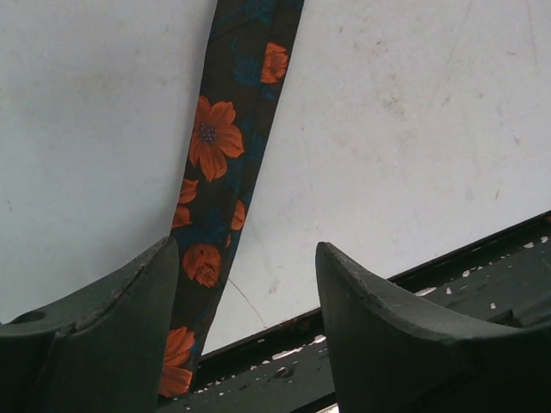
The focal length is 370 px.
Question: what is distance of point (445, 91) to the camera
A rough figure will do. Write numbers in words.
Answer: two hundred forty-nine millimetres

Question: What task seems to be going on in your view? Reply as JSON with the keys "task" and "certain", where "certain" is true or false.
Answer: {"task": "handling a long strip of fabric lying on a white surface, perhaps to pick it up or fold it", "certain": false}

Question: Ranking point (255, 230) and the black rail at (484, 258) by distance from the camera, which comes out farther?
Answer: the black rail at (484, 258)

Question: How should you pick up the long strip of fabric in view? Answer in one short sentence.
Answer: Close the fingers across its narrow width, keeping the tips close to the surface because the fabric is thin and flat.

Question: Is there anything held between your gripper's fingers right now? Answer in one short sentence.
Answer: No, the fingers are open with nothing gripped between them.

